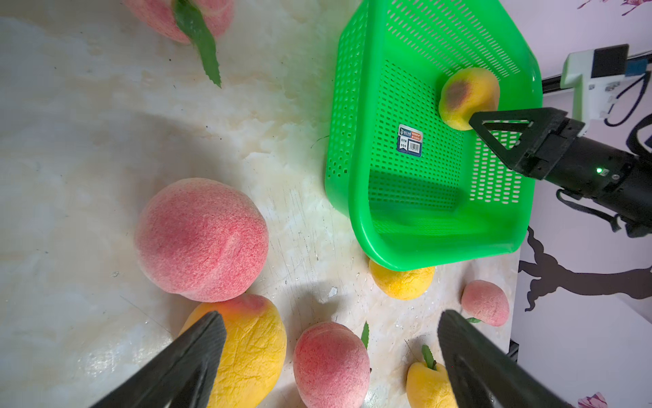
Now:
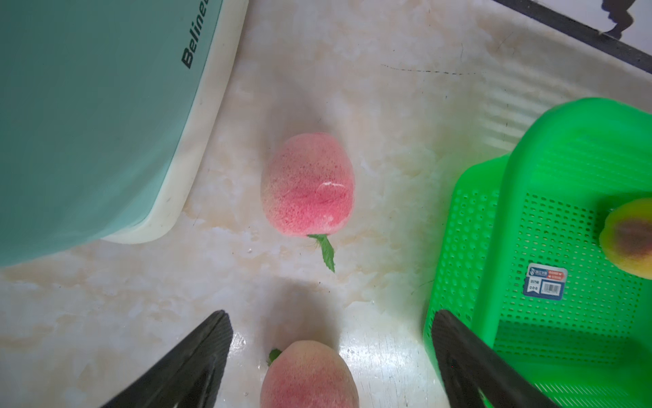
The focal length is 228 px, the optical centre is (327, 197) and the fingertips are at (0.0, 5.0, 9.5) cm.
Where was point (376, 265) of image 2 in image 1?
[272, 113]
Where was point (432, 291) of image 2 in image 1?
[328, 147]
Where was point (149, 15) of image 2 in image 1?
out of view
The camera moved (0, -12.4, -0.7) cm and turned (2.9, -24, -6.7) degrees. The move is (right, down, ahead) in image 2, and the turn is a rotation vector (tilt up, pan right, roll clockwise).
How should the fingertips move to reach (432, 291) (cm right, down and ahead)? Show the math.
Same point in image 1: (328, 147)
Lens distortion: small
With the camera's turn undone = (328, 147) rotated by (-2.9, 24, 6.7) degrees = (435, 161)
Shift in y = 161 − 291 = -130 px
Pixels from centre = 161 − 197 = -36 px
Depth = (focal length × move down − pixels from centre × move ahead) / shift = (228 × (-12.4) − (-36) × (-0.7)) / (-130) = (-2827.2 − 25.2) / (-130) = -2852.4 / (-130) = 21.9 cm
Right of the camera ≈ 10.1 cm
Down from the camera ≈ 8.5 cm
From the fingertips = (right, down, depth) − fingertips = (10.1, 8.5, 21.9) − (0.0, 5.0, 9.5) = (10.1, 3.5, 12.4) cm
Between the fingers? no
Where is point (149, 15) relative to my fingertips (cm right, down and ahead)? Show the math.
Same point in image 1: out of view, so can't triangulate
Depth ≈ 9.7 cm
Right of the camera ≈ -7.7 cm
Down from the camera ≈ -7.3 cm
From the fingertips = (right, down, depth) − fingertips = (-7.7, -7.3, 9.7) − (0.0, 5.0, 9.5) = (-7.7, -12.3, 0.2) cm
Between the fingers? no
